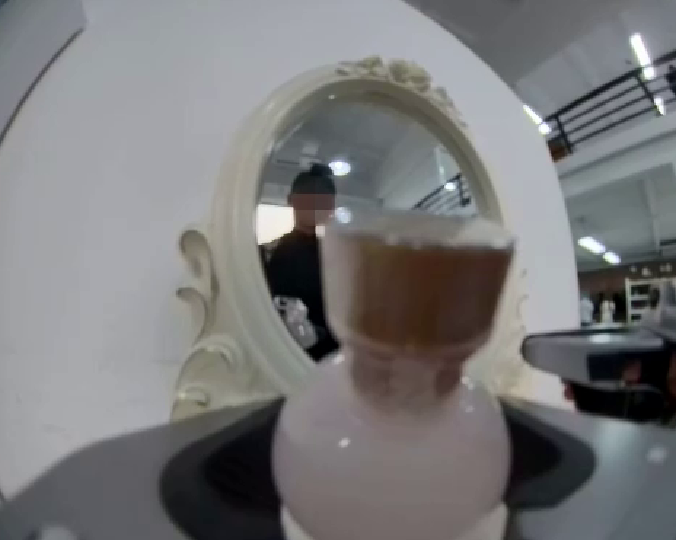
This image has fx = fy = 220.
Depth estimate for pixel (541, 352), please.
11.0 cm.
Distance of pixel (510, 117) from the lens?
55.1 cm.
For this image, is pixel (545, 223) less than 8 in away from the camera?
No.
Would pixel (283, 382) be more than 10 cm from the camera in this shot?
Yes.
